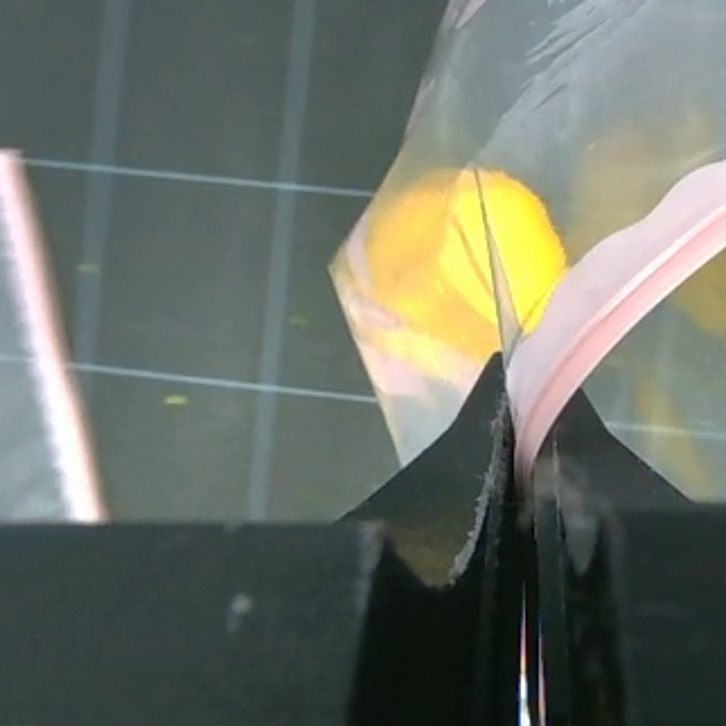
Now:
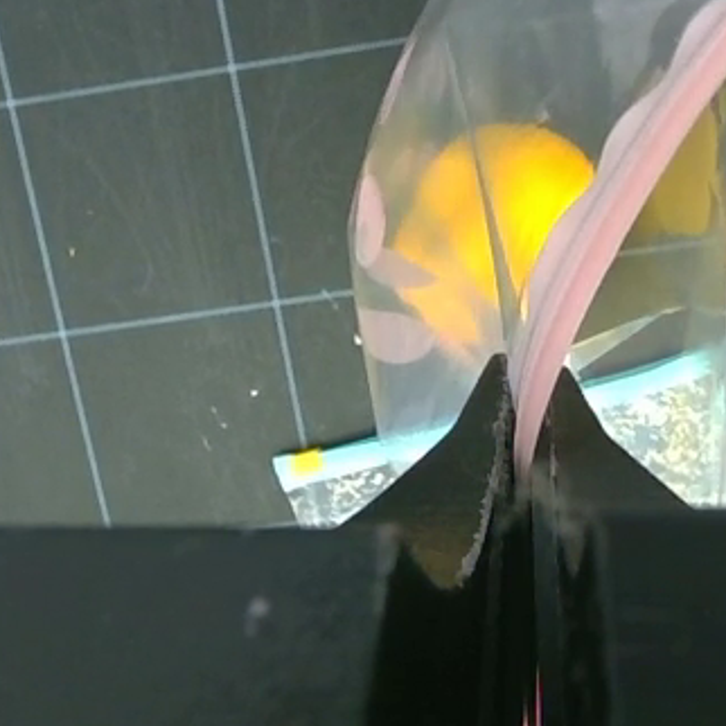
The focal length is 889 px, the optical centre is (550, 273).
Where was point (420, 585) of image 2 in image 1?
on the gripper
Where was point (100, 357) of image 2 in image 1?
[293, 416]
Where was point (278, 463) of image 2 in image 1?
hidden
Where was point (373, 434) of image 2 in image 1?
hidden
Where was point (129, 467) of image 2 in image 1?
[287, 519]
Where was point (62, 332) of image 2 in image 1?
[267, 386]
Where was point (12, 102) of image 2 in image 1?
[288, 185]
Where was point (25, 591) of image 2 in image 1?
on the gripper
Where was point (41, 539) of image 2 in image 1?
on the gripper
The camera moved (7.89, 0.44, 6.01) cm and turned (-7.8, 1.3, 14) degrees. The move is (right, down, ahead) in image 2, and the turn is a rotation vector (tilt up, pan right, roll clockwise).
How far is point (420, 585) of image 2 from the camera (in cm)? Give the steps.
Match in image 1: it moves with the camera, so can't triangulate
Depth ≈ 4.2 cm
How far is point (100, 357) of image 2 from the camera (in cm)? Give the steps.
Match in image 1: (293, 416)
Lens distortion: small
Corrected for the turn = (293, 416) rotated by (7.8, -1.3, -14) degrees = (303, 355)
Shift in x = 303 − 100 = 203 px
Pixels from centre = 303 − 550 = -247 px
Depth = (focal length × move right − pixels from centre × move ahead) / shift = (889 × 7.89 − (-247) × 6.01) / 203 = (7014.21 − (-1484.47)) / 203 = 8498.68 / 203 = 41.9 cm
